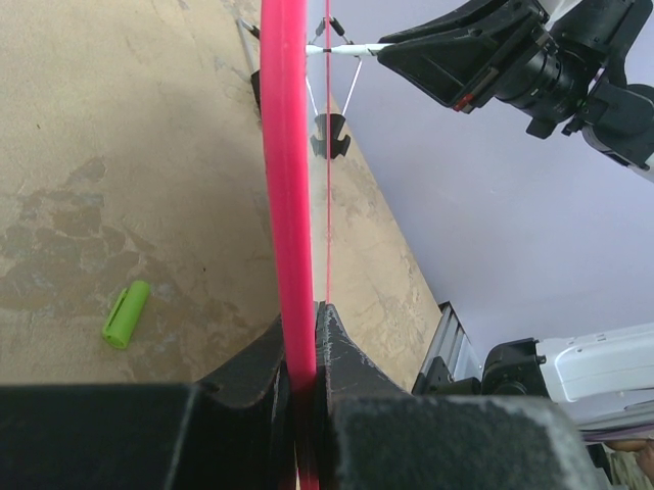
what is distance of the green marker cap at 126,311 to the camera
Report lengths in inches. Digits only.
9

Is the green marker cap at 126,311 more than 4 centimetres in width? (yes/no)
No.

